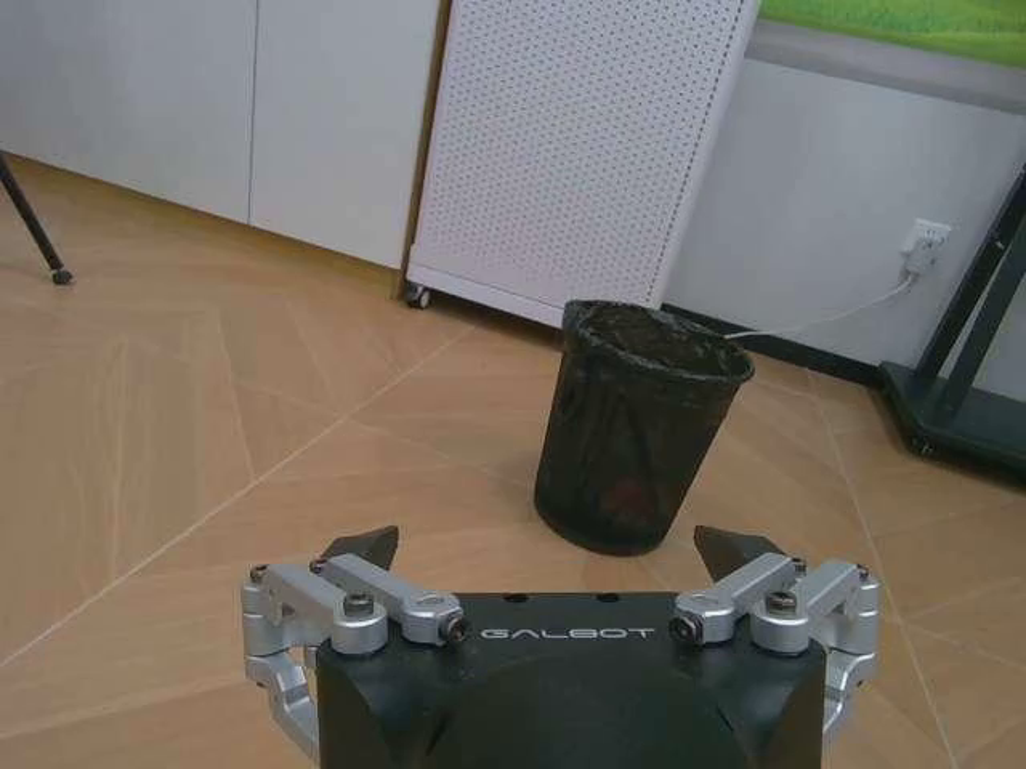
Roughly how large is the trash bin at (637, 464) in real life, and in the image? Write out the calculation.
Physical span ≈ 32.3 cm
Edge pixels: (623, 554), (663, 312)
Span in the image = sqrt((663 - 623)^2 + (554 - 312)^2) = 245 px
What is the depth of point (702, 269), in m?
1.72
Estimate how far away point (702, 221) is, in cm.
167.0
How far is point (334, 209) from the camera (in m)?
1.42
